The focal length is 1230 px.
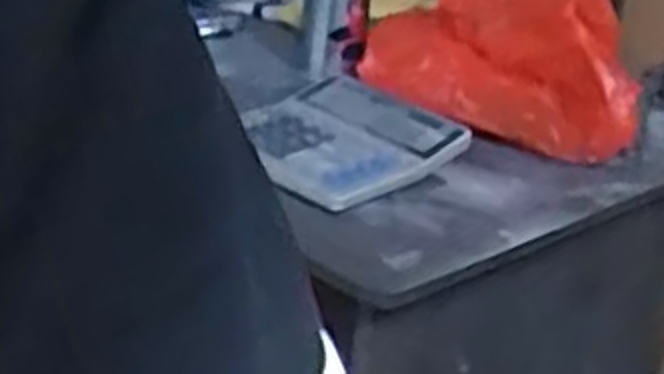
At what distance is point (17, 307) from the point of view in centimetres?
22.5

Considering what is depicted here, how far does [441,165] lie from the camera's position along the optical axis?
107.4 cm

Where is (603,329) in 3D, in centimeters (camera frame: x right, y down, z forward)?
(29.1, 15.3, 130.4)

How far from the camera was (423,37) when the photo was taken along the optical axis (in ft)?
4.175

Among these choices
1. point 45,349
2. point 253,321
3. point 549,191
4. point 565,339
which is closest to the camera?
point 45,349

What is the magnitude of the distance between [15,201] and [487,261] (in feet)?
2.614

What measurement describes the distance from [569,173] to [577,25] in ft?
0.479

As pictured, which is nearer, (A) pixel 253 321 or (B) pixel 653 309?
(A) pixel 253 321

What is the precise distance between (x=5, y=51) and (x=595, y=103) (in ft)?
3.204

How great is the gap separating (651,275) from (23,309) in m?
1.149

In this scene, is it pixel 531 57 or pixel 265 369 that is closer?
pixel 265 369

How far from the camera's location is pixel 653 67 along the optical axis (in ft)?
4.847

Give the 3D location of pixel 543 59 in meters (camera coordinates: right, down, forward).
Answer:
(0.210, -0.128, 1.214)

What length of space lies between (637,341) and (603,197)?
0.975 feet

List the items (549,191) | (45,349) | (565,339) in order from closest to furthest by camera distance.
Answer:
(45,349) → (549,191) → (565,339)

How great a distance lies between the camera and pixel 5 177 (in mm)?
217

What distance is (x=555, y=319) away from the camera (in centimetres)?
123.1

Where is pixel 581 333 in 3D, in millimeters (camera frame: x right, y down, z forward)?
(262, 153, 1278)

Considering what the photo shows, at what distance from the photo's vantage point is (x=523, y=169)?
1146 millimetres

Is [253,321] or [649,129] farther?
[649,129]

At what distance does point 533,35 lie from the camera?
123.2 centimetres

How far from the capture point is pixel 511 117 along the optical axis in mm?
1245

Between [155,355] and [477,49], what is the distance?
3.576 feet
